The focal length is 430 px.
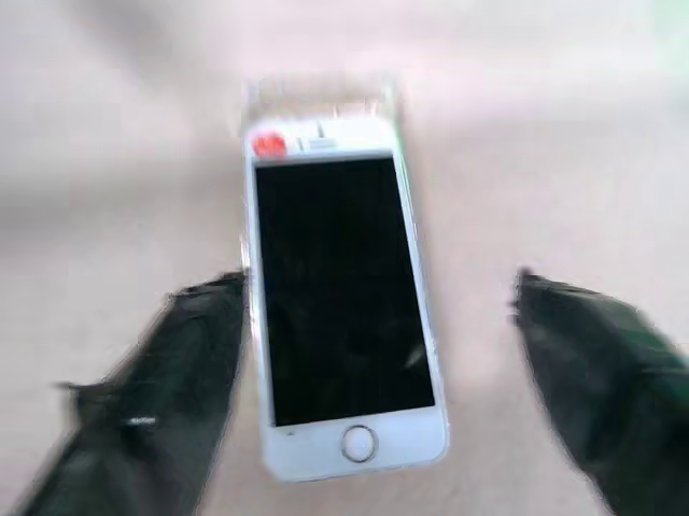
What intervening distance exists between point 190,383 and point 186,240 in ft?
0.280

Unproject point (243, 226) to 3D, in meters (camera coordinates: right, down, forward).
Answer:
(-0.032, -0.011, 0.143)

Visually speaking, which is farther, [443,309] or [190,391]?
[443,309]

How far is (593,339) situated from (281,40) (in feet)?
0.479

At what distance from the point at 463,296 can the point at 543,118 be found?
76 millimetres

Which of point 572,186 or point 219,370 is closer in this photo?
point 219,370

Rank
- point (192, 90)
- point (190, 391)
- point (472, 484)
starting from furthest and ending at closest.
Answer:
point (192, 90) > point (472, 484) > point (190, 391)

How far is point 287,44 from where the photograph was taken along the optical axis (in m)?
0.159

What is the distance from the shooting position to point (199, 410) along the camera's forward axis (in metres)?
0.068

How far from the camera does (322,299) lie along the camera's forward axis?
0.133m

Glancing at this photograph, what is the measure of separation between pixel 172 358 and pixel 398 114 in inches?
4.84

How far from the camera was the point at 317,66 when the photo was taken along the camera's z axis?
0.158 meters

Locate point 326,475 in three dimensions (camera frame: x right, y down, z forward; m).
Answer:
(-0.004, 0.061, 0.119)

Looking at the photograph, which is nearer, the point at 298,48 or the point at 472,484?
the point at 472,484

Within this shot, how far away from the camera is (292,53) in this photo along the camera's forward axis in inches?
6.24

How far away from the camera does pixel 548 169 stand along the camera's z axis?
0.505 feet

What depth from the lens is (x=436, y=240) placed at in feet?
0.475

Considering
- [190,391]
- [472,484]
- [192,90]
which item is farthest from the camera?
[192,90]

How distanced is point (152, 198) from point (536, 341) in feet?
0.409

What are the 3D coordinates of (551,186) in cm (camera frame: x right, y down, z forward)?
(7.6, -2.6, 15.2)

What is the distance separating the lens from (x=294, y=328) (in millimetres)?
129

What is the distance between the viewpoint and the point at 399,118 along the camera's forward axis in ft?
0.508

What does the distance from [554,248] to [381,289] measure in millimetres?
64
